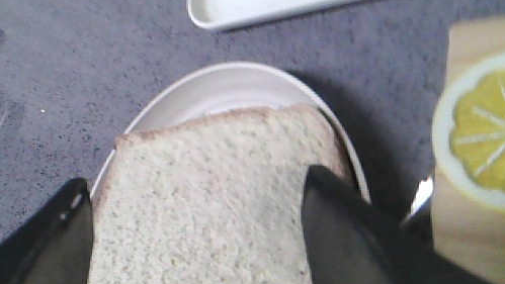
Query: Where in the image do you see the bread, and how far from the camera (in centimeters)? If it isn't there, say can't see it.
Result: 203,226, 20 cm
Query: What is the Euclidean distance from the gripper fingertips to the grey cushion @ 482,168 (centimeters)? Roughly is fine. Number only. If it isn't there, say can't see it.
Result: can't see it
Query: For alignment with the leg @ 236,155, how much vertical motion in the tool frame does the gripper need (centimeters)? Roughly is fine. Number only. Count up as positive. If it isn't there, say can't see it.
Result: can't see it
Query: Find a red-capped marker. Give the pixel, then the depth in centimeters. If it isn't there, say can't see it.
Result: can't see it
